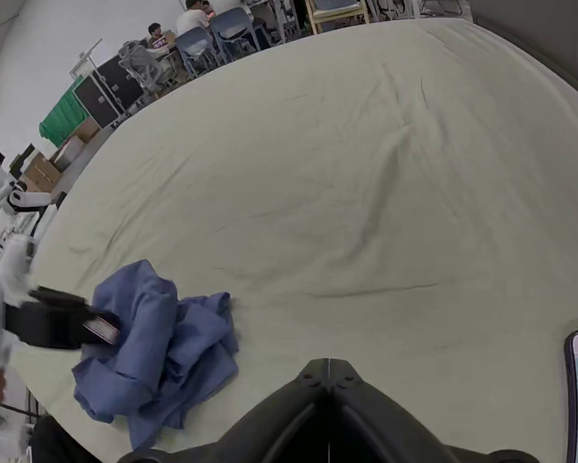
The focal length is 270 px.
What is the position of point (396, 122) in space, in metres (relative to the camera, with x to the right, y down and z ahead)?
(0.167, -0.179, 0.385)

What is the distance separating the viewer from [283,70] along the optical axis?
2.481ft

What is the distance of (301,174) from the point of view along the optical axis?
387 millimetres

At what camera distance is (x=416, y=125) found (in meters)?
0.366

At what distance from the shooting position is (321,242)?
30.0 centimetres

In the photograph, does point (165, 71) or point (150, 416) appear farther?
point (165, 71)

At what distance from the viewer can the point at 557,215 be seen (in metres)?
0.194

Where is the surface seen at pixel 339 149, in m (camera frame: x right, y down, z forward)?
(0.074, -0.126, 0.390)

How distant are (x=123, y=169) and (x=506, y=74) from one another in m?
1.096

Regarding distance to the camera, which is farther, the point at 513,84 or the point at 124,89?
the point at 124,89

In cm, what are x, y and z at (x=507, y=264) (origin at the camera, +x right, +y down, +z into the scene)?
(21.0, 2.9, 19.8)

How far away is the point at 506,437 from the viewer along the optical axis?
0.383ft

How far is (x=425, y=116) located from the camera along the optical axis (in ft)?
1.219

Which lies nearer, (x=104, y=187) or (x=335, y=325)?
(x=335, y=325)

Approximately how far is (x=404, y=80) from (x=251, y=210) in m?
0.415

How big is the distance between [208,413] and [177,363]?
61 mm

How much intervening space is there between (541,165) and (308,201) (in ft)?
1.068

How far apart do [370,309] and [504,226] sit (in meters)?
0.173

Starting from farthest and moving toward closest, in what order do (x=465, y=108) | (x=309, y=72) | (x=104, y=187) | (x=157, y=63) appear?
(x=157, y=63), (x=104, y=187), (x=309, y=72), (x=465, y=108)

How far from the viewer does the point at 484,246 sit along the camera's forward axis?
218mm

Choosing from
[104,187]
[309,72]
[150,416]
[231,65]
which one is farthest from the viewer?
[231,65]

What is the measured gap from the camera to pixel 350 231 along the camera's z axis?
29.3cm

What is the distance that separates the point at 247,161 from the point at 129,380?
1.248ft
